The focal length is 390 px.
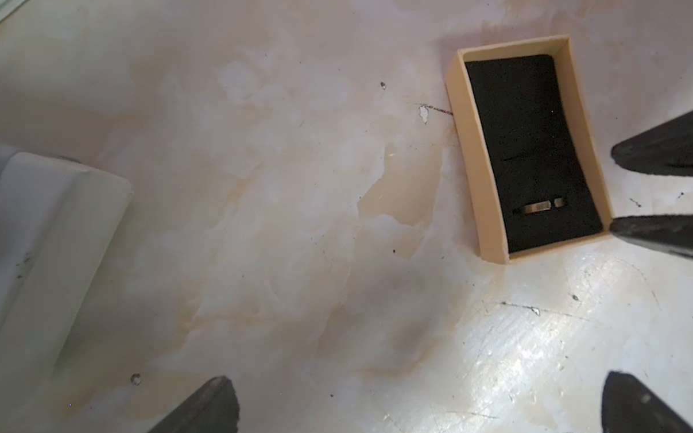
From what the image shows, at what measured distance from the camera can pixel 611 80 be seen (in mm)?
160

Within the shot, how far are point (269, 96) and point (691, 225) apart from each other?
5.90 inches

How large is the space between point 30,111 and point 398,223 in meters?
0.145

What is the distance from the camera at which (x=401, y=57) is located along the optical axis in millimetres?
164

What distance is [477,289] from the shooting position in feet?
0.515

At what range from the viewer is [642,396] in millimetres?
76

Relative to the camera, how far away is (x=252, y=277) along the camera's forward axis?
16.1cm

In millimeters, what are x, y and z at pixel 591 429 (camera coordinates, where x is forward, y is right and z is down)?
(151, 102, 83)

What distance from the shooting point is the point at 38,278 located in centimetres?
13.2

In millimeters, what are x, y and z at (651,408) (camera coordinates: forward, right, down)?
(73, 63, 37)

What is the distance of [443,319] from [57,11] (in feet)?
0.629

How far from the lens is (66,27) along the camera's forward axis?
0.169 meters

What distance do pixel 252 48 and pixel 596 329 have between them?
0.604 feet

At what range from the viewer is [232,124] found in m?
0.165

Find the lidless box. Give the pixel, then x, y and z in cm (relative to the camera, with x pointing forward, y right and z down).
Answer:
(515, 109), at (14.5, 6.9, -4.1)
